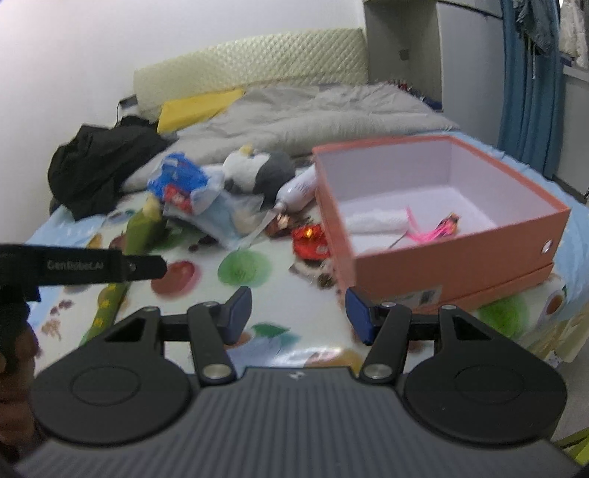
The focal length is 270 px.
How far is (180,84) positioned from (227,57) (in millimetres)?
410

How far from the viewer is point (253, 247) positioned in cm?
47.3

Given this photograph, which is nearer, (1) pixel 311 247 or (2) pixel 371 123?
(1) pixel 311 247

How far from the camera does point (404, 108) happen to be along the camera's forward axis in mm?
1085

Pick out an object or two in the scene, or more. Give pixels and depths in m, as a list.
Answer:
- white cloth roll (375, 221): 0.435 m
- small pink-tailed trinket (438, 227): 0.405 m

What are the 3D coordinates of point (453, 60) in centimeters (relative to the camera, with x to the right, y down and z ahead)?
(115.7, -128.5, 143.3)

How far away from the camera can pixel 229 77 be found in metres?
1.75

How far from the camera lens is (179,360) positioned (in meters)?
0.29

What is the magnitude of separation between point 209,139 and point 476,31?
6.933 feet

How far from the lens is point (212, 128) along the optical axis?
3.352 feet

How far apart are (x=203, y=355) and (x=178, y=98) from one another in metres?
2.20

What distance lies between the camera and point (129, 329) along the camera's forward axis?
7.4 cm

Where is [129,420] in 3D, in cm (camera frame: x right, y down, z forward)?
(-3.2, 3.5, 3.7)

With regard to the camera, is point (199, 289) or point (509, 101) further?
point (509, 101)

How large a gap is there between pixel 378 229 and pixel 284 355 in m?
0.26

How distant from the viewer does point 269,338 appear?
1.023 ft

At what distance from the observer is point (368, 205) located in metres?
0.53

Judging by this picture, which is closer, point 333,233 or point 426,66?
point 333,233
